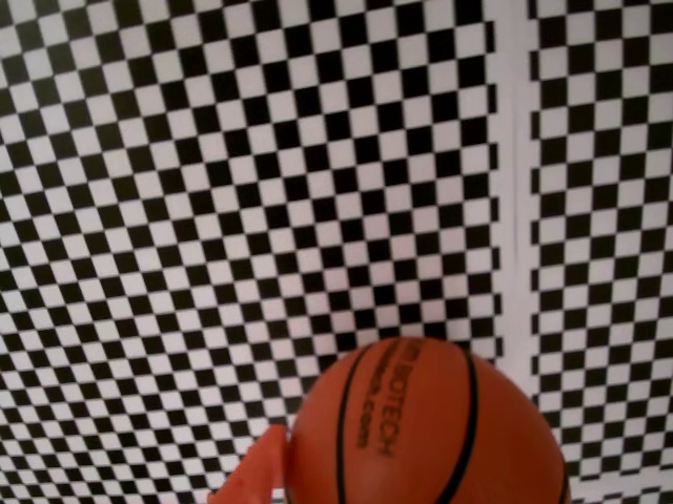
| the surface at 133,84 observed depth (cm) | 10 |
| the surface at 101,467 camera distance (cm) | 14 |
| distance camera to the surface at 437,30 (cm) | 9 |
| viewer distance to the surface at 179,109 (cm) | 10 |
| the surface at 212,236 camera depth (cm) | 11 |
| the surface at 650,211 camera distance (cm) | 10 |
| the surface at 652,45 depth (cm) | 9 |
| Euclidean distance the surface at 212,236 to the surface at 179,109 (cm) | 4 |
